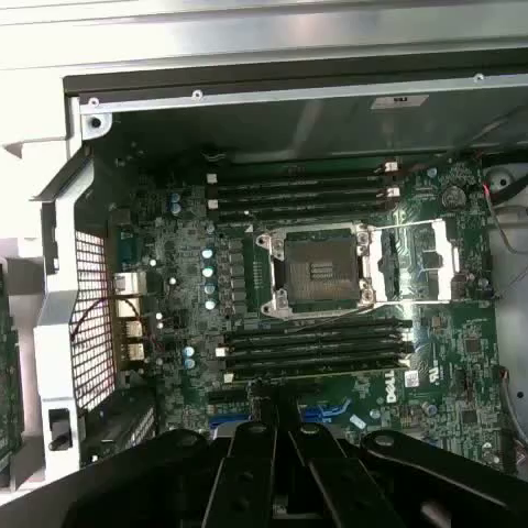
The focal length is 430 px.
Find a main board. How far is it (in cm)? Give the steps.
Position in the image: (327, 277)
Endpoints: (121, 320), (493, 311)
Size in the image = √((493 - 121)² + (320 - 311)²) = 372 px
True size ≈ 30.1 cm
Depth = focal length × true size / size in the image = 430 × 30.1 / 372 = 34.8 cm
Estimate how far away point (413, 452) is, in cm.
9.6
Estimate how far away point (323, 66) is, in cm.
20.6
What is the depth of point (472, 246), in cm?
35.6
